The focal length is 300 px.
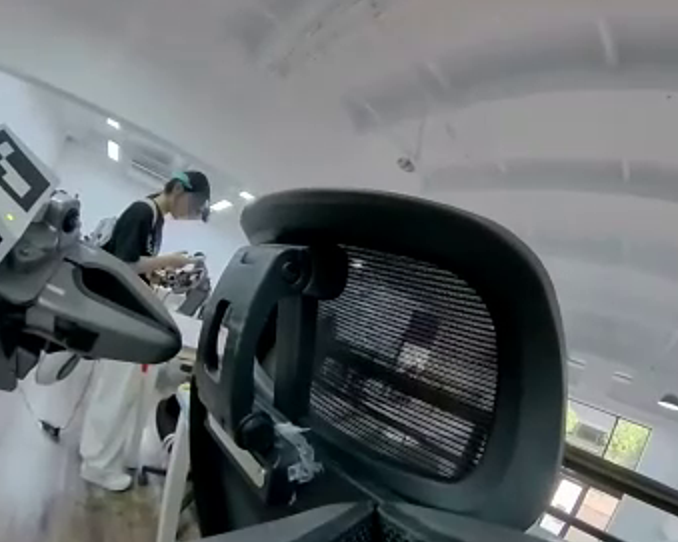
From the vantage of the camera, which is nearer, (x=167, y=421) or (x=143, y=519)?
(x=143, y=519)

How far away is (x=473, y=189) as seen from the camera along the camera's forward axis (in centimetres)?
375.9

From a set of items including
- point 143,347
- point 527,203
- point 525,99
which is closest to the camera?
point 143,347

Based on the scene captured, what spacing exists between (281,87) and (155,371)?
313.1 centimetres

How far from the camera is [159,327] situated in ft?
0.677

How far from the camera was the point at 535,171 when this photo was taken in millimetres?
3044

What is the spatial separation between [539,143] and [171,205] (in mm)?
3268

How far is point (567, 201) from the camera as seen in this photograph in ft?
10.060

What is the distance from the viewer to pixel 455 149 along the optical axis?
11.177 feet

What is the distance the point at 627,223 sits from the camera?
269.5 cm

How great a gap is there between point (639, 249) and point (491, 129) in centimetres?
231.9

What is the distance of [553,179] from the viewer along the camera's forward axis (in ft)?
9.794

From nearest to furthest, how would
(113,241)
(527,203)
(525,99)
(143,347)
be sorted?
(143,347) < (113,241) < (525,99) < (527,203)

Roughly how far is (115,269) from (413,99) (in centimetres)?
351.5

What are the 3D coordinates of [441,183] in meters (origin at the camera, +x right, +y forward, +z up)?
(1.307, 3.941, 1.200)

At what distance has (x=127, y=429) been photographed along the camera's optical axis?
1.199 m

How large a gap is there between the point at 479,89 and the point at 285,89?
1977 millimetres

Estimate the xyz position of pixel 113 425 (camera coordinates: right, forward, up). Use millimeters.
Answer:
(-1087, 1125, -639)

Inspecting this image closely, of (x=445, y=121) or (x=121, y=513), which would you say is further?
(x=445, y=121)

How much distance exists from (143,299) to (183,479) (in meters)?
0.896

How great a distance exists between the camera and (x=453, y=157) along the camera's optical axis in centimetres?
351.0

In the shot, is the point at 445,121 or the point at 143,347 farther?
the point at 445,121

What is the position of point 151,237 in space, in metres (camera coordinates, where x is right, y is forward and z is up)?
(-0.900, 1.398, 0.200)
